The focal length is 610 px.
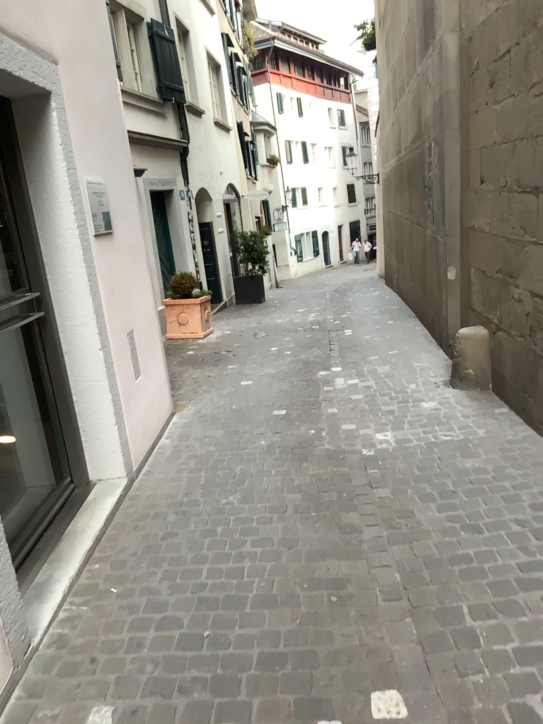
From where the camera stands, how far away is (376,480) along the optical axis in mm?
3311

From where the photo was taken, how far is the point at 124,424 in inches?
137

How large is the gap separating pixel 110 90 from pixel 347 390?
9.20 feet

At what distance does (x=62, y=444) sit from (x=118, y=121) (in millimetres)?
2042

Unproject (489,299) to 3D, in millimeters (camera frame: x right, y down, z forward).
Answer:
(1616, -448, 4523)

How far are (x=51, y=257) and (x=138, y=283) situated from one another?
1.07 meters

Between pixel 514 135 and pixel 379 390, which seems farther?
pixel 379 390

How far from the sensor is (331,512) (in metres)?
3.02

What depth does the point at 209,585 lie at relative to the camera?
2484 millimetres

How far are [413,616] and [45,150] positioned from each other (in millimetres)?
2659

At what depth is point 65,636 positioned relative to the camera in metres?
2.23

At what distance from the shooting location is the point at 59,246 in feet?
10.2

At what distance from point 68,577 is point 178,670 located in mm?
775

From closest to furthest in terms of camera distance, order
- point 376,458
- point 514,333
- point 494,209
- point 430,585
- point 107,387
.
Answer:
point 430,585 → point 107,387 → point 376,458 → point 514,333 → point 494,209

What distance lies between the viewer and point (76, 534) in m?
2.86

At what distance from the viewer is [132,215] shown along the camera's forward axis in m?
4.00

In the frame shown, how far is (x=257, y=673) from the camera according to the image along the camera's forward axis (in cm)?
199

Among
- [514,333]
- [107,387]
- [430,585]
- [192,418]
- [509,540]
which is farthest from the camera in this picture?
[192,418]

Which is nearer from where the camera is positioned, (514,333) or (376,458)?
(376,458)

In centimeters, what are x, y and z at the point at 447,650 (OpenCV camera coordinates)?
(58, 97, 203)

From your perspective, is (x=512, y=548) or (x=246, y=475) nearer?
(x=512, y=548)

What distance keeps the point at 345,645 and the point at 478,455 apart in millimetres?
1702

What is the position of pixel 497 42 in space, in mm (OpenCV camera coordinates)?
(1497, -2111, 4031)
